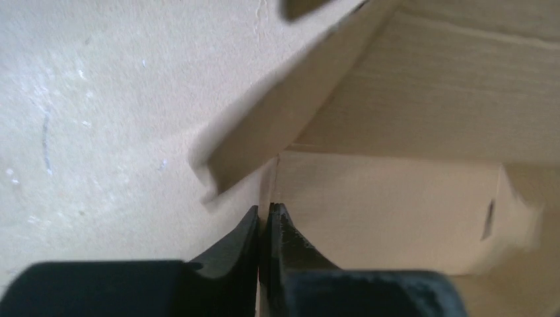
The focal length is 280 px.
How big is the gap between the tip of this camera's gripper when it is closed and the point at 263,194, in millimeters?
33

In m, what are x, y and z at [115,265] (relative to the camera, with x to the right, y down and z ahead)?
(-0.021, 0.013, 0.034)

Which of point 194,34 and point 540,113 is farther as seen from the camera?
point 540,113

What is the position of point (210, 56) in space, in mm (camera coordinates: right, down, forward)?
(-45, -63, 171)

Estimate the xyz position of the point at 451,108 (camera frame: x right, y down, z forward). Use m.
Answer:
(0.109, -0.034, 0.184)

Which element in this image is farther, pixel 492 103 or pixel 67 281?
pixel 492 103

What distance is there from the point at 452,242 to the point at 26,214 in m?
0.28

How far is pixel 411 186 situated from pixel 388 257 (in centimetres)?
5.4

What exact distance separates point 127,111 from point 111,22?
0.05 metres

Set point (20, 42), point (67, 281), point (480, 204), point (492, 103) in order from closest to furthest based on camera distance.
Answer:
1. point (67, 281)
2. point (20, 42)
3. point (492, 103)
4. point (480, 204)

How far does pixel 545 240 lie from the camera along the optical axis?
0.22 meters

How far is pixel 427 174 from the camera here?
0.21m

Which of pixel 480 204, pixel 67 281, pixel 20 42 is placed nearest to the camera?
pixel 67 281

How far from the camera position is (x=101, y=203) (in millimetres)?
156

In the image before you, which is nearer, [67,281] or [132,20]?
[67,281]

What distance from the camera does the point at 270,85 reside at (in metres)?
0.18

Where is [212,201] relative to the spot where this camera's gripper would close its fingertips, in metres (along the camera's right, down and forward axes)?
(-0.036, 0.001, 0.025)

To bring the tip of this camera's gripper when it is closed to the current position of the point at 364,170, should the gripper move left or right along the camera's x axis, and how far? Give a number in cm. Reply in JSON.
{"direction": "right", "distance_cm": 6.4}

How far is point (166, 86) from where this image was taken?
0.16 meters

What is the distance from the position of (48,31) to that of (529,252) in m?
0.35

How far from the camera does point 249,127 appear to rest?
6.98 inches

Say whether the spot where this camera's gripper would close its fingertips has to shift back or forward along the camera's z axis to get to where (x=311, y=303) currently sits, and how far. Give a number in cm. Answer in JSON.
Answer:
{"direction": "back", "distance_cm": 11.7}

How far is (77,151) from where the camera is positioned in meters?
0.15

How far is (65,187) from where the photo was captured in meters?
0.15

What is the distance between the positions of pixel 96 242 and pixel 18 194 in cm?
4.5

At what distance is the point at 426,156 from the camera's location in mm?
203

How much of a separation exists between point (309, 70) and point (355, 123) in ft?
0.15
